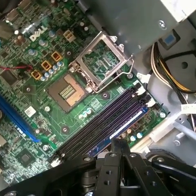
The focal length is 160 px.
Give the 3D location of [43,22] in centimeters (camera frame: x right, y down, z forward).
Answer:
(-7.2, -9.9, 21.6)

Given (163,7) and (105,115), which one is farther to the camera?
(105,115)

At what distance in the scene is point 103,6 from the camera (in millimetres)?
156

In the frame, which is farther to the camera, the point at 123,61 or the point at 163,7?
the point at 123,61

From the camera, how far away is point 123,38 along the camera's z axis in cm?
17.0

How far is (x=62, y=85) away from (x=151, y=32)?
0.142 meters

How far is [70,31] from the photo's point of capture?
0.694 feet

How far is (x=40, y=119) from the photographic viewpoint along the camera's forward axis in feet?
0.755

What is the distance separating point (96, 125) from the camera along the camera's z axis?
22.1 cm

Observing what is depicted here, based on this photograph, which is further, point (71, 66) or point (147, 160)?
point (71, 66)

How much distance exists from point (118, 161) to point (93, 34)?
16.8cm

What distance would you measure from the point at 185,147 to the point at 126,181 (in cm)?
17.0

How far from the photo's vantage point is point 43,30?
217 millimetres

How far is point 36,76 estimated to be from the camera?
8.68 inches

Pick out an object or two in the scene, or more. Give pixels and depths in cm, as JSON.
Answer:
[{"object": "ram", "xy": [118, 129], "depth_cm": 20.5}, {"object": "processor socket", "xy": [102, 61], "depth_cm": 21.8}]

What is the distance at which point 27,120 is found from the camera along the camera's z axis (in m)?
0.231

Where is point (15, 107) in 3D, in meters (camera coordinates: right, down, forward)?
(-0.115, 0.013, 0.230)

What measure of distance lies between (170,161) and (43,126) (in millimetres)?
178
